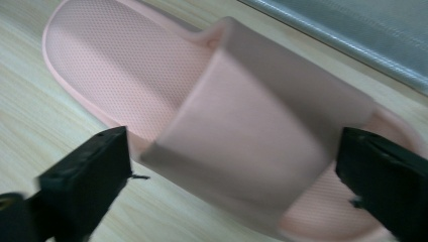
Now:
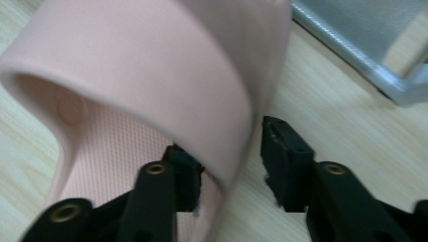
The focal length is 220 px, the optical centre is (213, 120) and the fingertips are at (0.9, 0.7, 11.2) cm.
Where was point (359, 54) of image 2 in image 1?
[411, 73]
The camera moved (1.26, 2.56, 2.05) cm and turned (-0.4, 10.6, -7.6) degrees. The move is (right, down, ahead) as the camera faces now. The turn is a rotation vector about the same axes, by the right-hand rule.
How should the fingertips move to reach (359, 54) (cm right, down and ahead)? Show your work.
Same point in image 1: (411, 73)
Lens distortion: small
Corrected for the turn = (411, 73) rotated by (0.4, -10.6, 7.6) degrees = (351, 98)
Parallax in y = 98 − 54 = 44 px
Pixels from centre = 98 − 120 = -22 px
Depth = (focal length × move down − pixels from centre × move ahead) ÷ parallax = (220 × 2.56 − (-22) × 2.05) ÷ 44 = (563.2 − (-45.1)) ÷ 44 = 608.3 ÷ 44 = 13.8 cm
Right of the camera ≈ 9.3 cm
Down from the camera ≈ -4.2 cm
Offset = (right, down, depth) − fingertips = (9.3, -4.2, 13.8) − (0.9, 0.7, 11.2) = (8.4, -4.9, 2.6) cm
Between the fingers? no
